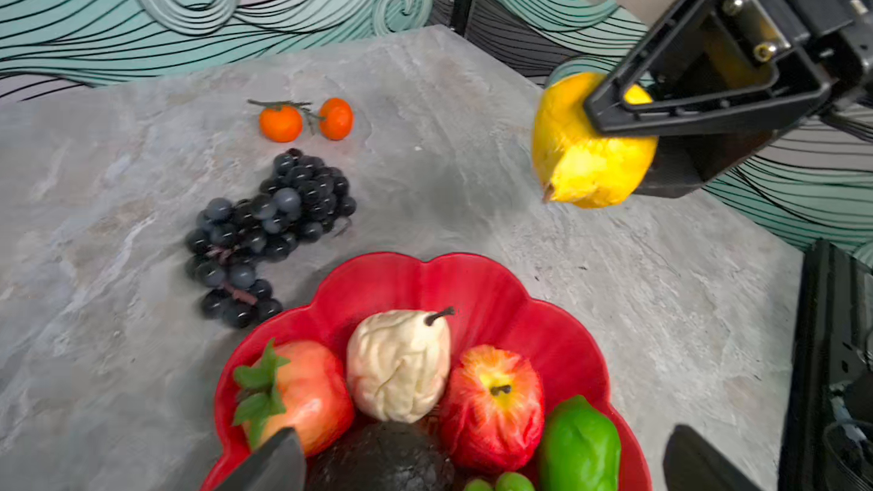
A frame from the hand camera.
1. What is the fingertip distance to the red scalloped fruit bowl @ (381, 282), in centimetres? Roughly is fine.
23 centimetres
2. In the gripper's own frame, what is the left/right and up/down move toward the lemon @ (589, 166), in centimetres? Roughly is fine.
right: 4 centimetres; up: 3 centimetres
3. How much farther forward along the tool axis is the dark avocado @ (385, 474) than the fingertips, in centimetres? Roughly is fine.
7 centimetres
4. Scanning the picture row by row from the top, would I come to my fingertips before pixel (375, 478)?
yes
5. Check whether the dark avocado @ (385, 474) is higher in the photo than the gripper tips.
no
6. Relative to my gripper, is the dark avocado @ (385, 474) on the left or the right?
left
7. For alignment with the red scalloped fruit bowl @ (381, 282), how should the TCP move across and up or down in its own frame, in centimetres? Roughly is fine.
left: 8 centimetres; down: 10 centimetres
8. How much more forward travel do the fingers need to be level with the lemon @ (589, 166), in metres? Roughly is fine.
0.08 metres
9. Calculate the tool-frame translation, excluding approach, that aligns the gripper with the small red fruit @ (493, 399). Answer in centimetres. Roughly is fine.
right: 1 centimetre; down: 12 centimetres
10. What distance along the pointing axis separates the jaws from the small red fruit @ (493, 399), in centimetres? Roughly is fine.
10 centimetres
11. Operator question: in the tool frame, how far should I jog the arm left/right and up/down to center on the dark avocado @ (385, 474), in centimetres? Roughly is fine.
left: 5 centimetres; down: 12 centimetres
